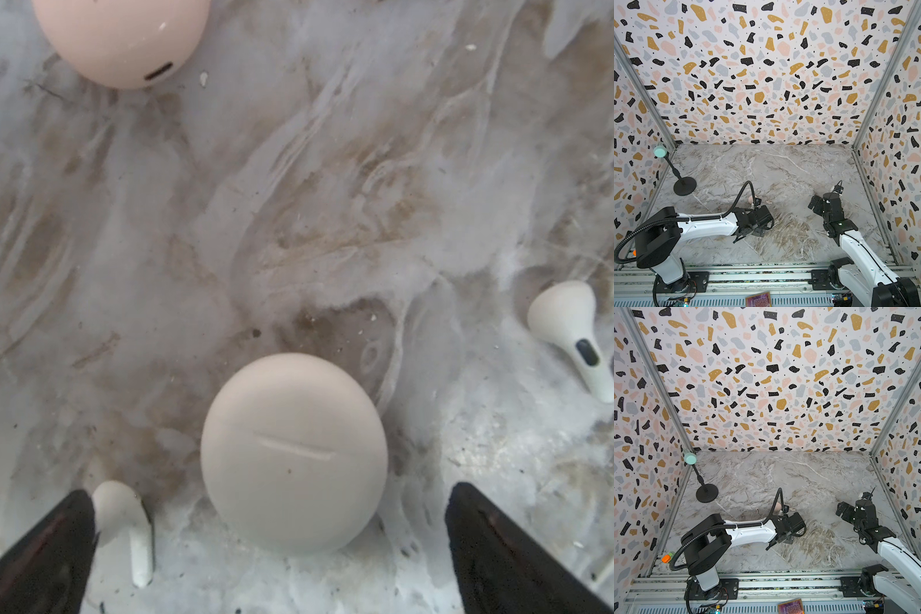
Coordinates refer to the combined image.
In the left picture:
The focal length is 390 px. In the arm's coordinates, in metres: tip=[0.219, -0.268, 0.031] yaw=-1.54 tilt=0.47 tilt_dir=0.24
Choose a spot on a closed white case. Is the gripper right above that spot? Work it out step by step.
Closed white case: at (295, 453)
Spot straight below the gripper: (267, 507)
Gap right in the picture ~ 0.007 m
Gap up in the picture ~ 0.014 m
Picture right, in the arm's axes = (cos(yaw), sin(yaw)) = (cos(-1.54), sin(-1.54)) = (0.031, -1.000)
Picture up, in the arm's axes = (-sin(yaw), cos(yaw)) = (1.000, 0.031)
Move = gap right * picture right + gap up * picture up = 0.007 * (0.031, -1.000) + 0.014 * (1.000, 0.031) = (0.014, -0.007) m
New position = tip + move = (0.219, -0.268) + (0.014, -0.007) = (0.233, -0.275) m
Length of the move = sqrt(0.014**2 + (-0.007)**2) = 0.016 m
Lined up (within 0.02 m)? 0.016 < 0.02, so yes
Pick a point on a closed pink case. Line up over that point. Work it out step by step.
Closed pink case: at (120, 3)
Spot straight below the gripper: (267, 507)
Gap right in the picture ~ -0.037 m
Gap up in the picture ~ 0.120 m
Picture right, in the arm's axes = (cos(yaw), sin(yaw)) = (cos(-1.54), sin(-1.54)) = (0.031, -1.000)
Picture up, in the arm's axes = (-sin(yaw), cos(yaw)) = (1.000, 0.031)
Move = gap right * picture right + gap up * picture up = -0.037 * (0.031, -1.000) + 0.120 * (1.000, 0.031) = (0.119, 0.041) m
New position = tip + move = (0.219, -0.268) + (0.119, 0.041) = (0.338, -0.227) m
Length of the move = sqrt(0.119**2 + 0.041**2) = 0.126 m
Lined up before moving (within 0.02 m)? 0.126 >= 0.02, so no
